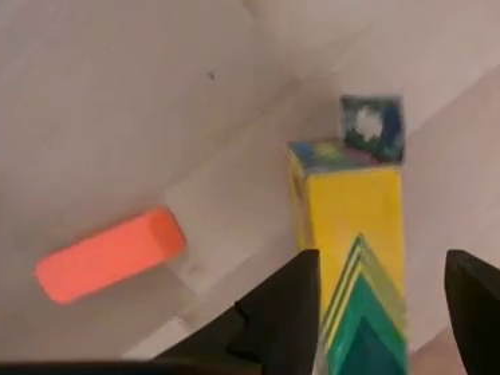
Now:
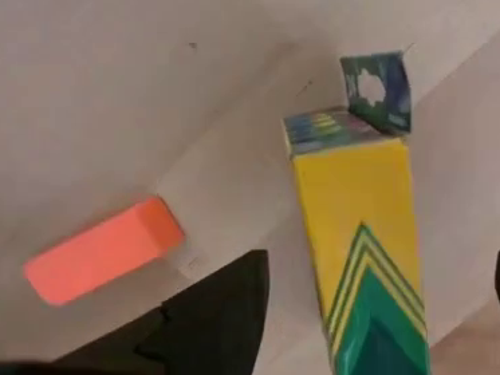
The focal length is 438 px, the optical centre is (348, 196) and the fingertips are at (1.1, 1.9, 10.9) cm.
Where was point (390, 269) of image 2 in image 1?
[379, 276]
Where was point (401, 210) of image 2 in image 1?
[392, 226]
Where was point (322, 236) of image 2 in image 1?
[325, 244]
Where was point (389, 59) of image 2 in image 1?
[390, 99]
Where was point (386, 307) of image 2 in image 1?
[374, 309]
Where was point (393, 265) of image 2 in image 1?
[382, 273]
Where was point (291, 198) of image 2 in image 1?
[287, 216]
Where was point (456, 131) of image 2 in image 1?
[437, 166]
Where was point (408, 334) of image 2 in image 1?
[391, 333]
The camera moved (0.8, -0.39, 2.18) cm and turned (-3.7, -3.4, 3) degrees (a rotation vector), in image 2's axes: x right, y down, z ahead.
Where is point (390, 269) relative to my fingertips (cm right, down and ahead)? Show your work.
Match in image 1: (379, 276)
Lens distortion: small
Corrected for the turn = (379, 276) rotated by (3.7, 3.4, -3) degrees = (408, 245)
Disparity in y = 245 − 269 = -24 px
Pixels from centre = 245 − 196 = 49 px
Depth = (focal length × move down − pixels from centre × move ahead) ÷ disparity = (438 × (-0.39) − 49 × 2.18) ÷ (-24) = (-170.82 − 106.82) ÷ (-24) = -277.64 ÷ (-24) = 11.6 cm
Right of the camera = (x − centre x) × depth ÷ focal length = (390 − 348) × 11.6 ÷ 438 = 1.1 cm
Down from the camera = (y − centre y) × depth ÷ focal length = (269 − 196) × 11.6 ÷ 438 = 1.9 cm
From the fingertips = (right, down, depth) − fingertips = (1.1, 1.9, 11.6) − (1.1, 1.9, 10.9) = (0.0, 0.0, 0.7) cm
Is that point where the fingertips would close? maybe
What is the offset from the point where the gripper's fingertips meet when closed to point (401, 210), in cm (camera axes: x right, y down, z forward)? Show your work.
Match in image 1: (392, 226)
Lens distortion: small
Corrected for the turn = (392, 226) rotated by (3.7, 3.4, -3) degrees = (419, 195)
Disparity in x = 419 − 401 = 18 px
Pixels from centre = 419 − 348 = 71 px
Depth = (focal length × move right − pixels from centre × move ahead) ÷ disparity = (438 × 0.8 − 71 × 2.18) ÷ 18 = (350.4 − 154.78) ÷ 18 = 195.62 ÷ 18 = 10.9 cm
Right of the camera = (x − centre x) × depth ÷ focal length = (401 − 348) × 10.9 ÷ 438 = 1.3 cm
Down from the camera = (y − centre y) × depth ÷ focal length = (210 − 196) × 10.9 ÷ 438 = 0.3 cm
From the fingertips = (right, down, depth) − fingertips = (1.3, 0.3, 10.9) − (1.1, 1.9, 10.9) = (0.2, -1.6, 0.0) cm
Is that point where the fingertips would close? maybe
